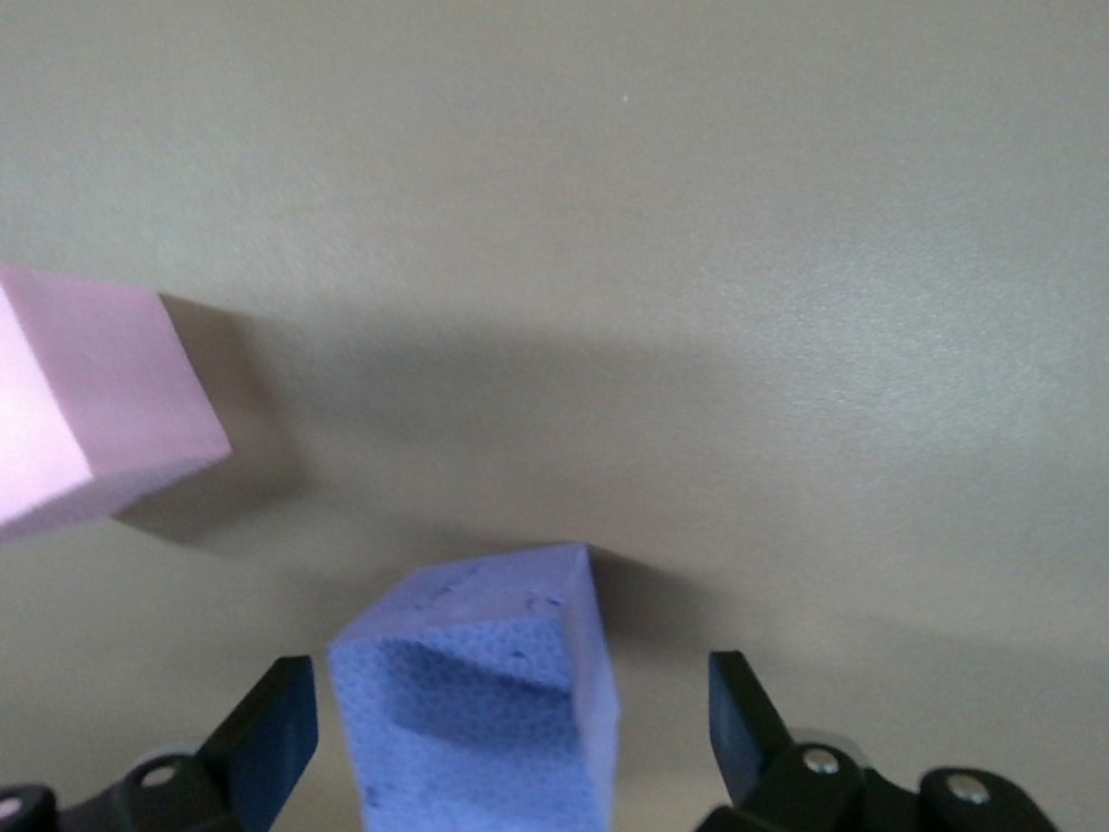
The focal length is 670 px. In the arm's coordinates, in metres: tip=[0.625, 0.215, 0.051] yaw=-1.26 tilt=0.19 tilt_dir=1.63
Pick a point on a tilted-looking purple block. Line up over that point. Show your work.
Tilted-looking purple block: at (477, 694)
Spot straight below the gripper: (514, 662)
Offset right in the picture ≈ -0.008 m
Offset up in the picture ≈ -0.005 m
Picture right, in the arm's axes = (cos(yaw), sin(yaw)) = (cos(-1.26), sin(-1.26)) = (0.306, -0.952)
Picture up, in the arm's axes = (-sin(yaw), cos(yaw)) = (0.952, 0.306)
Move = offset right · picture right + offset up · picture up = -0.008 · (0.306, -0.952) + (-0.005) · (0.952, 0.306) = (-0.007, 0.006) m
Goal = tip + move = (0.625, 0.215) + (-0.007, 0.006) = (0.618, 0.221) m
Length of the move = √((-0.007)² + 0.006²) = 0.009 m
Lined up before the move (within 0.02 m)? 0.009 < 0.02, so yes
